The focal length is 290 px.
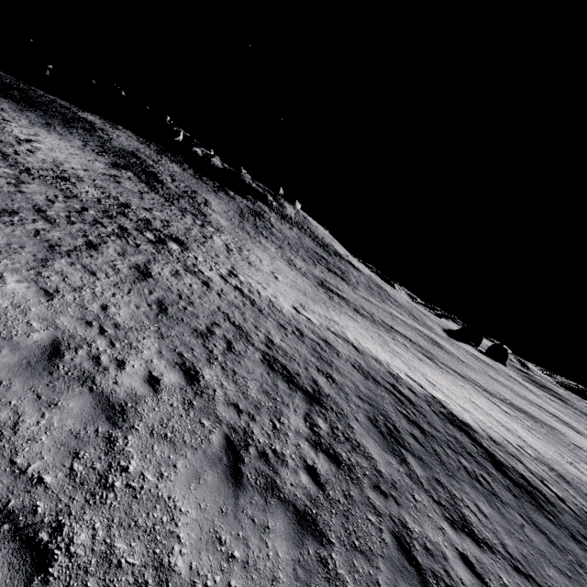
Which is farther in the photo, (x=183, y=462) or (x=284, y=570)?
(x=183, y=462)

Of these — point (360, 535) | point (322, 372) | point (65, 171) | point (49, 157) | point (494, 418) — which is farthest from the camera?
point (49, 157)

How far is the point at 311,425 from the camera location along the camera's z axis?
8.17 meters

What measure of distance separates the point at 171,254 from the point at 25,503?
1342 centimetres

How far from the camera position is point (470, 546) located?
7.23 meters

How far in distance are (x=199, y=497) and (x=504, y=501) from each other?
35.3 feet

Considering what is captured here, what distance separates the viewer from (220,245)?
2552 cm

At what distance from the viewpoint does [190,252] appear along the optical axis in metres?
18.2

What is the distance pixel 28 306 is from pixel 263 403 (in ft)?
19.3

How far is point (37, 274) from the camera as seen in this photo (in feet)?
25.3

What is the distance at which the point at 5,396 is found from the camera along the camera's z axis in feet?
15.1

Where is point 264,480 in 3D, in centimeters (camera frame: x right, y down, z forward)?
(-57, 365, 574)

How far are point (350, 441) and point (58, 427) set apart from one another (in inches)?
272

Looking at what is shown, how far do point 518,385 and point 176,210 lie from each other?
206 feet

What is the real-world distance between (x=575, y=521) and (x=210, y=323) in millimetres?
15751

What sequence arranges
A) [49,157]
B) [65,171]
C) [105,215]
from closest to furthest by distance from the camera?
[105,215], [65,171], [49,157]

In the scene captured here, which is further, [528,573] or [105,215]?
[105,215]

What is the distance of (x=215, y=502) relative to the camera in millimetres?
4891

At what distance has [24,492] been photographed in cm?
373

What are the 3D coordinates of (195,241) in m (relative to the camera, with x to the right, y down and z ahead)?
(-7.29, -3.87, 21.91)

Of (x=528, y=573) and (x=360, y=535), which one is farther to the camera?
(x=528, y=573)

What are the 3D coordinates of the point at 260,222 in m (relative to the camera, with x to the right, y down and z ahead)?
(-5.91, -12.55, 51.81)

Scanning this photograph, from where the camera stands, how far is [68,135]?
3350 cm
